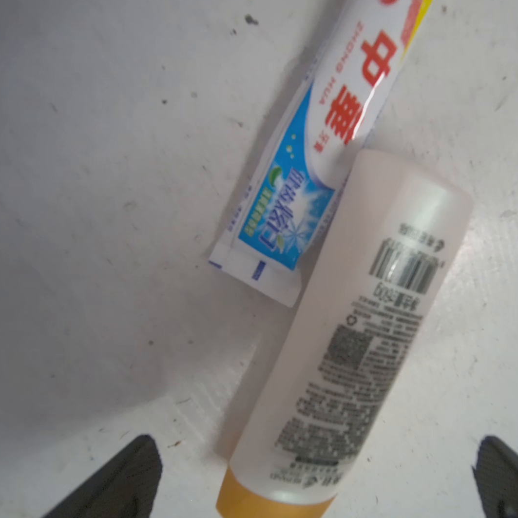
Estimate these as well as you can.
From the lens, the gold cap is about 10.4 centimeters away.
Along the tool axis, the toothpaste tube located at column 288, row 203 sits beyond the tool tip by 3.1 centimeters.
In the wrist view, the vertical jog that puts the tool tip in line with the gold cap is 2.5 centimeters down.
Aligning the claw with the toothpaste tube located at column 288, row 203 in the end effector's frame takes 0.4 centimeters left and 5.8 centimeters up.
